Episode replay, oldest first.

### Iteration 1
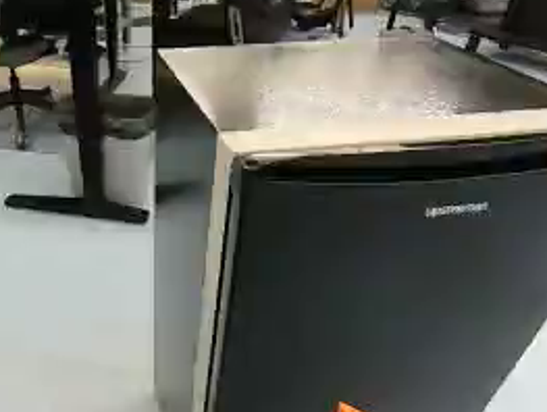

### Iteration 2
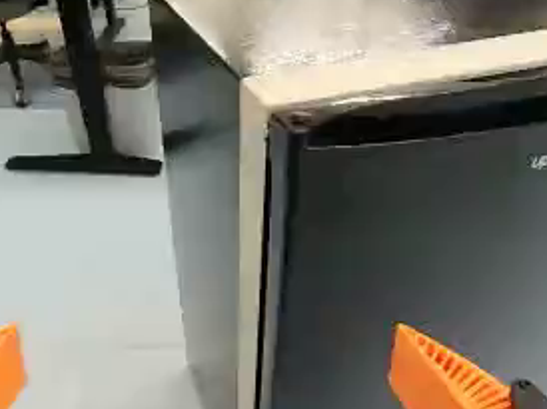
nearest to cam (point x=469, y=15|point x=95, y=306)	point x=469, y=15
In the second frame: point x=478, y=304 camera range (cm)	49.0
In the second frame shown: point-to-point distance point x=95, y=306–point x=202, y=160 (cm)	81.6
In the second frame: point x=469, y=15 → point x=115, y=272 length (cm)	105.7
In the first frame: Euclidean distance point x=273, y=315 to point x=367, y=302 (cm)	11.4
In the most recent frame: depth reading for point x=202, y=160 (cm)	50.3
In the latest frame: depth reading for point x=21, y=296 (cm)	117.1
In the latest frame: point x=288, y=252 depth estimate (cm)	35.5
